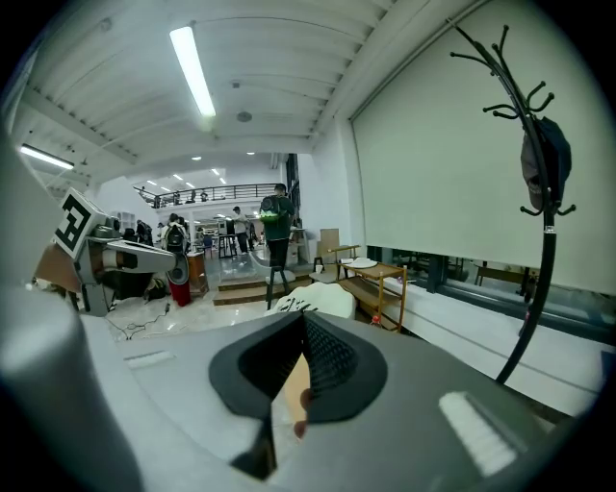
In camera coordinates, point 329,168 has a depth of 84.4 in.
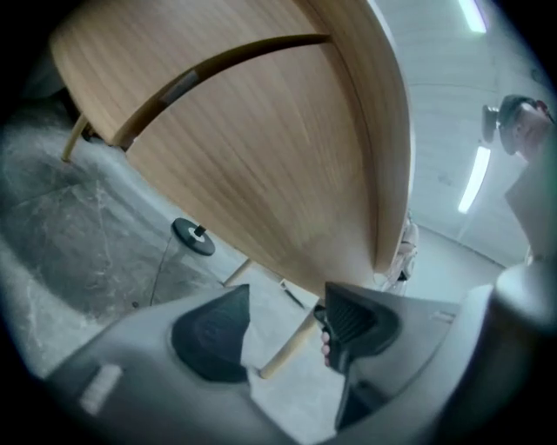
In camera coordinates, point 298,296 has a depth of 44.2 in.
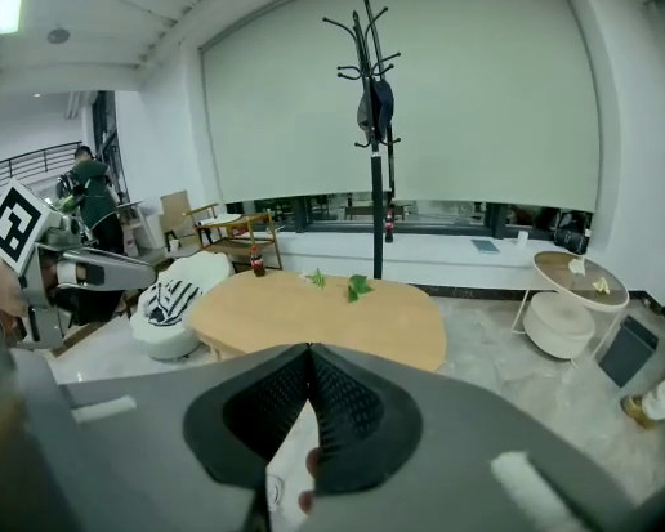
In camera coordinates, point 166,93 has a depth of 46.6 in.
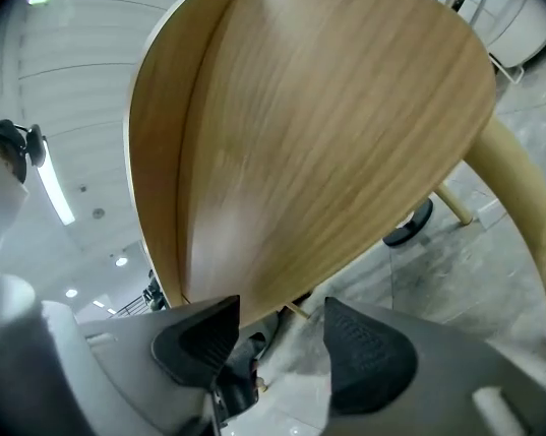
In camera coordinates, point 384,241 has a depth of 22.2 in.
